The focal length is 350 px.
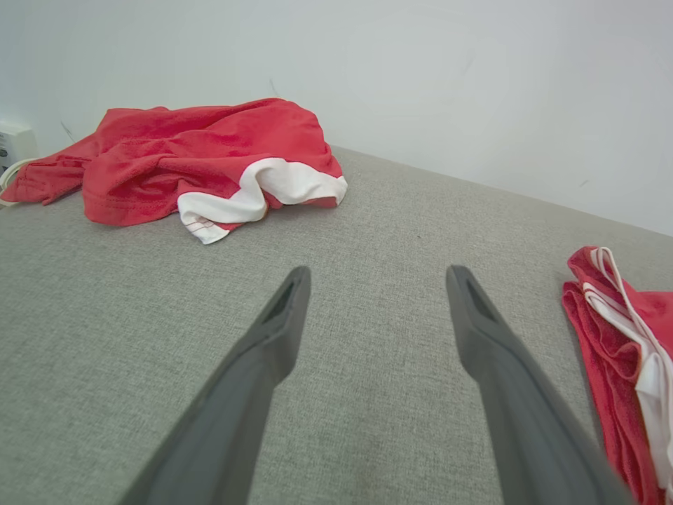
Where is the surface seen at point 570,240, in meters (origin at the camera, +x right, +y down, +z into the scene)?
(0.219, -0.011, 0.301)

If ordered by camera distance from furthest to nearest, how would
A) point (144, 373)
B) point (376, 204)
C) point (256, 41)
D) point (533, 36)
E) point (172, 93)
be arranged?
1. point (172, 93)
2. point (256, 41)
3. point (533, 36)
4. point (376, 204)
5. point (144, 373)

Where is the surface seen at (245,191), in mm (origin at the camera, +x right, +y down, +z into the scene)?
(-61, -41, 235)

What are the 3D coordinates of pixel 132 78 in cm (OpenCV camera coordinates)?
(-35.9, -30.8, 61.9)

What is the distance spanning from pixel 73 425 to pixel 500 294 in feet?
0.778

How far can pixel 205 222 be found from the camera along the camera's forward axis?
0.239m

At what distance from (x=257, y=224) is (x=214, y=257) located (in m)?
0.044

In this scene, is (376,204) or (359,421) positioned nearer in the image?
(359,421)

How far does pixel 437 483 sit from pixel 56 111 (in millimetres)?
886

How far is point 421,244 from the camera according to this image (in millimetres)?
259

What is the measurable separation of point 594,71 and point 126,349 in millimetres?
629

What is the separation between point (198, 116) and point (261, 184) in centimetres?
14.9

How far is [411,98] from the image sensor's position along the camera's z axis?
528 mm

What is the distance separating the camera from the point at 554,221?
0.332 meters

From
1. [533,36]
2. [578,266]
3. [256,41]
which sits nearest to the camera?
[578,266]

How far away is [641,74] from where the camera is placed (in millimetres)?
432

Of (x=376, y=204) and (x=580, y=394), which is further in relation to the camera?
(x=376, y=204)

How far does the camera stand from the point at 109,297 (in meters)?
0.199

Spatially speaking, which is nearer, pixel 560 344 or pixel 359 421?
pixel 359 421

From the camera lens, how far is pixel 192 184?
25.1 centimetres

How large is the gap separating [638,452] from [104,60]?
84.3 centimetres

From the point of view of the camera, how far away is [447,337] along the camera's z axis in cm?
19.4

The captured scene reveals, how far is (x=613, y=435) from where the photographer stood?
155 mm
